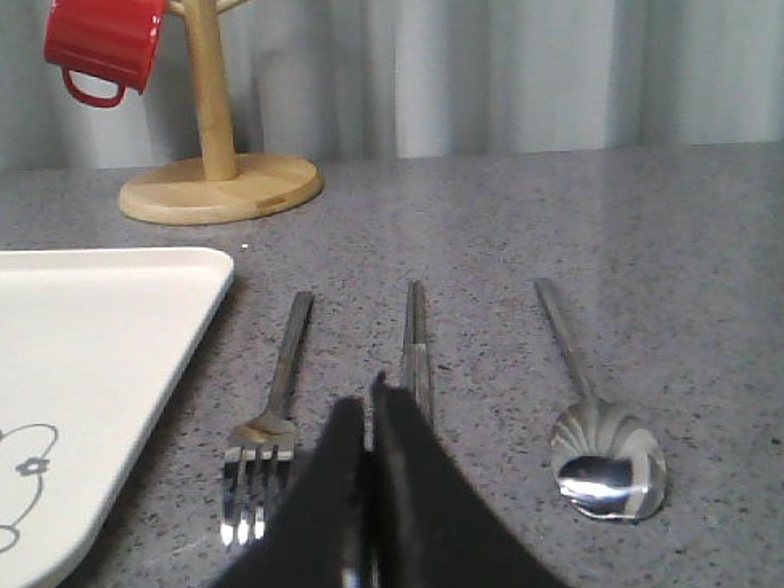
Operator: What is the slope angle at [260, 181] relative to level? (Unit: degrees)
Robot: 1
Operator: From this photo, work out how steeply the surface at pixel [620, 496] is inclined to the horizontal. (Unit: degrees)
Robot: 29
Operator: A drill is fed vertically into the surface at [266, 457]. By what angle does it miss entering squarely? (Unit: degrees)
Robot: 14
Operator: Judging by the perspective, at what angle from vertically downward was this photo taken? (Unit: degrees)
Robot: 65
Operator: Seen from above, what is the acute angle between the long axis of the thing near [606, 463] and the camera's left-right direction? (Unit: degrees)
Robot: 82
